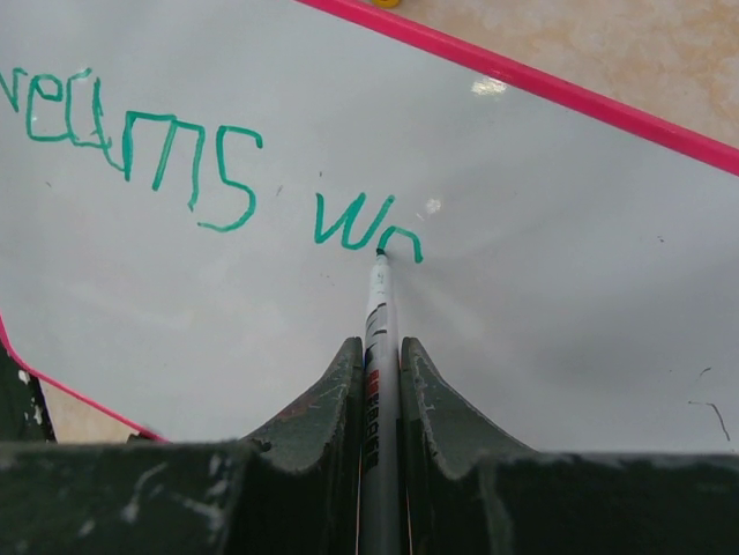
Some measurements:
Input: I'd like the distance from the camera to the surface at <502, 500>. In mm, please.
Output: About 31 mm.
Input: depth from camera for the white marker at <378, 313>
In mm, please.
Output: About 152 mm.
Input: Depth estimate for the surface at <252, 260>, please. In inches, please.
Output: About 8.7 in.
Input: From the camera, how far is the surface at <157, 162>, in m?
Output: About 0.215 m.
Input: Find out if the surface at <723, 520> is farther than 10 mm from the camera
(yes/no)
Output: Yes.
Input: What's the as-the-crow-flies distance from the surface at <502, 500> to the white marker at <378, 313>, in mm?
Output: About 121 mm.
